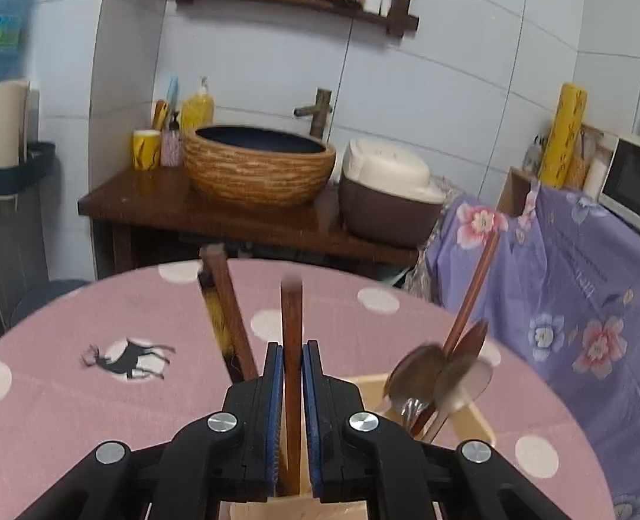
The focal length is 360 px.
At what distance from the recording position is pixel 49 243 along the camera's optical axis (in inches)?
30.99

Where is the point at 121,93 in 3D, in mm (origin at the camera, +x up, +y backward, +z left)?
(443, -777, 514)

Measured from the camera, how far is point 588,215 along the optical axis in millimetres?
804

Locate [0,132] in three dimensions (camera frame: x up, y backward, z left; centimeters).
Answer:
(24.1, -44.6, 58.9)

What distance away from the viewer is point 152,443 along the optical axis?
0.277m

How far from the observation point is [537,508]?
4.5 cm

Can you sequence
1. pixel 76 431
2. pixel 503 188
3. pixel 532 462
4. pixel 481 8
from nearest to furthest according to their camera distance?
pixel 76 431, pixel 532 462, pixel 481 8, pixel 503 188

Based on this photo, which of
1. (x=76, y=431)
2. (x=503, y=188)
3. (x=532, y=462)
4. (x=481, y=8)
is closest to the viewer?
(x=76, y=431)

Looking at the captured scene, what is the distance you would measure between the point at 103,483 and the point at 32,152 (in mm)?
834

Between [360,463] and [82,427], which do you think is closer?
[360,463]

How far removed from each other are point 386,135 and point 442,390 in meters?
1.064

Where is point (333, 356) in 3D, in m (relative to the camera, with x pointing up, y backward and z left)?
(-0.121, -0.444, -0.018)

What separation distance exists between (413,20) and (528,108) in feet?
1.779

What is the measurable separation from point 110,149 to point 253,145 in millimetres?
412

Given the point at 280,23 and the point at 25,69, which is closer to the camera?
the point at 25,69

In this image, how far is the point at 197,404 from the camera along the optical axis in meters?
0.332

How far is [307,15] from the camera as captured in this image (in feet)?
3.035

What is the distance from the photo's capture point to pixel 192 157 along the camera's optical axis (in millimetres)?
753

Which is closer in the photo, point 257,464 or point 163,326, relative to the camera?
point 257,464

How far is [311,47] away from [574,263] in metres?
0.996

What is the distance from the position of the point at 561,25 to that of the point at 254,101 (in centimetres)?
120.4

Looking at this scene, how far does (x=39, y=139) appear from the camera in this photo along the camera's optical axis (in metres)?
0.655

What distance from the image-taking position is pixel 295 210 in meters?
0.855
